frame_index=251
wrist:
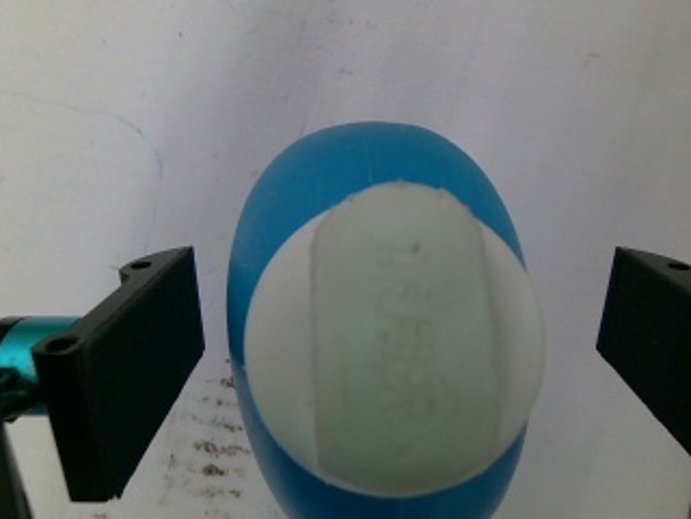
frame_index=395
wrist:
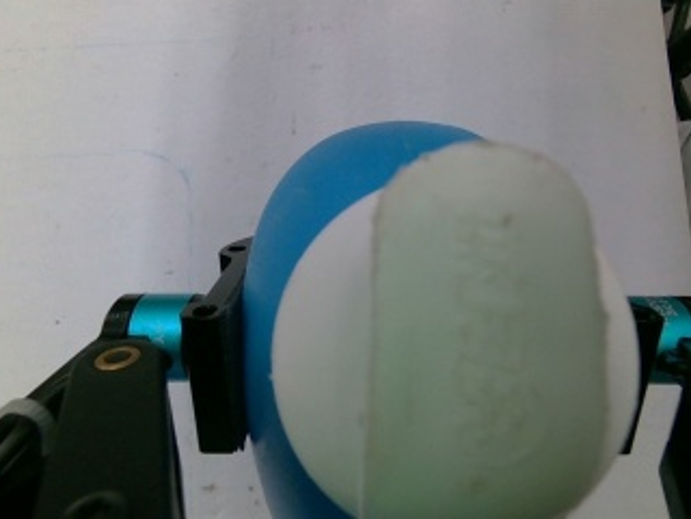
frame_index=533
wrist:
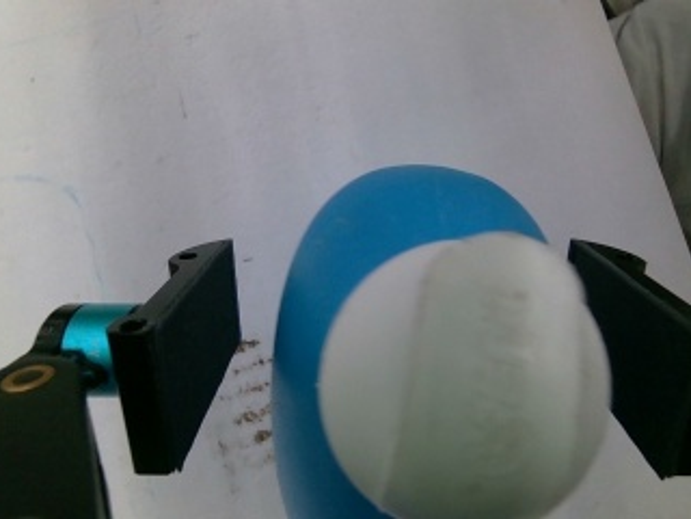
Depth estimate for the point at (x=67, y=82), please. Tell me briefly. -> Depth: 25.3 cm.
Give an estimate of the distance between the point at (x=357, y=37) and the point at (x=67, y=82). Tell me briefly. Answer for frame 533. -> Just about 15.7 cm.
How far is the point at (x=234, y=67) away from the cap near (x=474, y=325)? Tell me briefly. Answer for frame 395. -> Roughly 28.4 cm.
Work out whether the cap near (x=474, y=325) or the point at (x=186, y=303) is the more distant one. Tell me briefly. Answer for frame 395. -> It would be the point at (x=186, y=303).
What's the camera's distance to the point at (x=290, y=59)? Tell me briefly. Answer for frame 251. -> It's roughly 24.2 cm from the lens.
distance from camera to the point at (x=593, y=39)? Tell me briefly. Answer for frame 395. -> The camera is 29.3 cm from the point at (x=593, y=39).
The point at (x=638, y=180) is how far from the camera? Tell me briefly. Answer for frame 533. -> Roughly 24.8 cm.
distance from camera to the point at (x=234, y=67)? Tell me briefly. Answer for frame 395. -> Its depth is about 29.6 cm.
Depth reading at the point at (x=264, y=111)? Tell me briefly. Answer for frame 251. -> Maybe 24.1 cm.
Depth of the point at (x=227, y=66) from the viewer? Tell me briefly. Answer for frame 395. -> 29.6 cm or so.
